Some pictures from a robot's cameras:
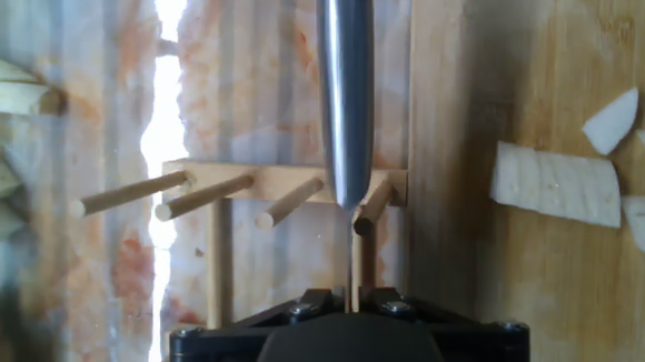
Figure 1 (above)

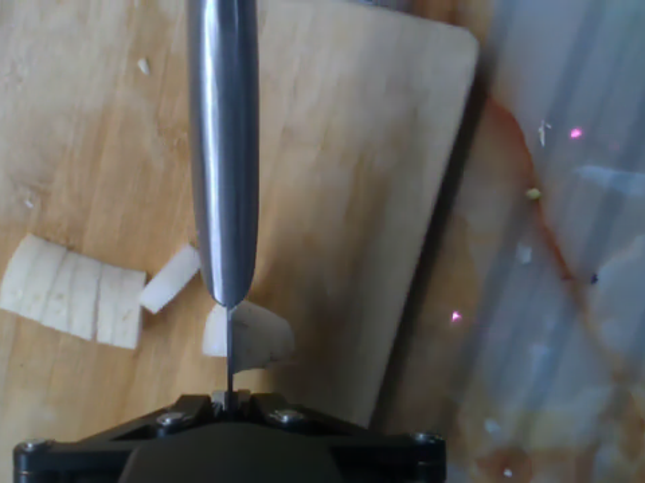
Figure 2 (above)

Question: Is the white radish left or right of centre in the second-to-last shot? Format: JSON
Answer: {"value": "right"}

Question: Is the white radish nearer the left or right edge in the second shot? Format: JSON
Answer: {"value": "left"}

